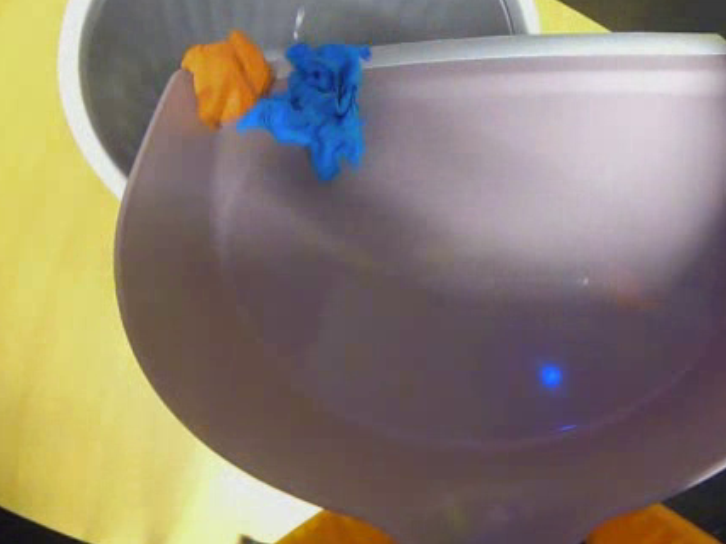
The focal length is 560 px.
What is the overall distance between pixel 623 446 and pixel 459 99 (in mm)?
131

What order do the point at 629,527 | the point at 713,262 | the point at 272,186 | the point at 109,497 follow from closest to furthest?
the point at 629,527, the point at 713,262, the point at 272,186, the point at 109,497

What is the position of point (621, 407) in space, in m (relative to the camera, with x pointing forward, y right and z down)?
(0.139, 0.072, 0.046)

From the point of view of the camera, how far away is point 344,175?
0.594 feet

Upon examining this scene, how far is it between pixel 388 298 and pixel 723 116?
0.423ft

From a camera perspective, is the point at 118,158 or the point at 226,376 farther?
the point at 118,158

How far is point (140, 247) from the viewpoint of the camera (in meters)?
0.16

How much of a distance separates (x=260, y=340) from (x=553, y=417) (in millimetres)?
94

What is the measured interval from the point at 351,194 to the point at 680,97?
0.12m

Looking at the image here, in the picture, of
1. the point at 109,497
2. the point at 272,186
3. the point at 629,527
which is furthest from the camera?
the point at 109,497

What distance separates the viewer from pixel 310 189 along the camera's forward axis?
184 millimetres

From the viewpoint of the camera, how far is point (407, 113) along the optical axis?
0.572 feet

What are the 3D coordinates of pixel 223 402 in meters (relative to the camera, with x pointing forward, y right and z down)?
(0.142, -0.039, 0.040)

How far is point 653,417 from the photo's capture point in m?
0.13

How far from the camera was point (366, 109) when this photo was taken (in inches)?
7.01

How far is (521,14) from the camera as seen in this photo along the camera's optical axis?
0.796 ft

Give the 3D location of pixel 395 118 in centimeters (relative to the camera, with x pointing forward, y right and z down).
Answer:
(17.6, 1.0, -5.8)

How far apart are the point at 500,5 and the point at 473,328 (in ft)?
0.68

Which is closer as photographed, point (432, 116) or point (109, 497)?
point (432, 116)

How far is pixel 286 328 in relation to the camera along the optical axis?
17.4 cm

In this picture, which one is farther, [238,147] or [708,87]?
[238,147]

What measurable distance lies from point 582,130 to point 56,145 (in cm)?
42.9

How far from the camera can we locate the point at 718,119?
141 mm
